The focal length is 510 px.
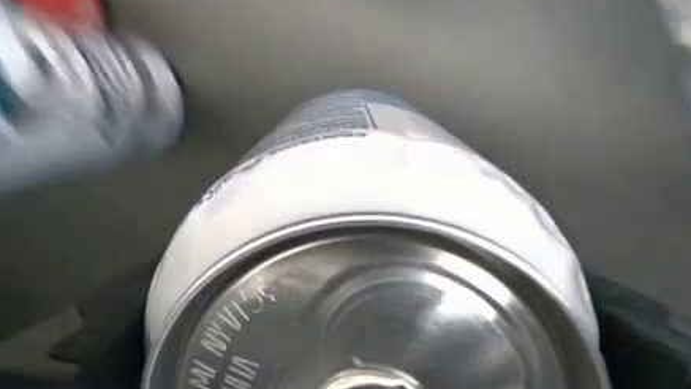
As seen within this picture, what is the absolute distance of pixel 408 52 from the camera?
0.256m

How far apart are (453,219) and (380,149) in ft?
0.056

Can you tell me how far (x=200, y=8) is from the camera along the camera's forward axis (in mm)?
258

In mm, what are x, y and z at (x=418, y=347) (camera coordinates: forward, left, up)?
(70, -9, -20)

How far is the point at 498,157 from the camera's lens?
0.264 metres

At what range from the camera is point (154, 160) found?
27.5 centimetres

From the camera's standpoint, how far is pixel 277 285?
0.068 metres

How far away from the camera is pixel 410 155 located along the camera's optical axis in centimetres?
7.9

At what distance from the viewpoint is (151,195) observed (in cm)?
27.9

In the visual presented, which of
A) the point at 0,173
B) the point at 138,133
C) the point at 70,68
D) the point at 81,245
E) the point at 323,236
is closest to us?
the point at 323,236

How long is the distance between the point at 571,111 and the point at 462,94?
5.3 cm

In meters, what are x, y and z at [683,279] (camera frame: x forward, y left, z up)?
(0.271, -0.169, -0.042)

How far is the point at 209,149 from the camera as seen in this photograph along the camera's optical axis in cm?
27.2

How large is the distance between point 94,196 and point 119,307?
238mm

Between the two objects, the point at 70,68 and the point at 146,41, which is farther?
the point at 146,41

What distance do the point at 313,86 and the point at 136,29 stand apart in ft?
0.330

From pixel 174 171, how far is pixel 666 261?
25.9 centimetres

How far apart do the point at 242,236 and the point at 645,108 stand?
0.250 metres

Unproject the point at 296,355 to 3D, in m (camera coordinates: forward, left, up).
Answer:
(0.070, 0.007, -0.022)

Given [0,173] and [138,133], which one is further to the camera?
[138,133]

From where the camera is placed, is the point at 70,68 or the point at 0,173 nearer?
the point at 0,173

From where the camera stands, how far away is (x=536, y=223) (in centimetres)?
7.8

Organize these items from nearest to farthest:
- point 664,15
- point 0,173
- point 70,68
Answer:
point 0,173, point 70,68, point 664,15
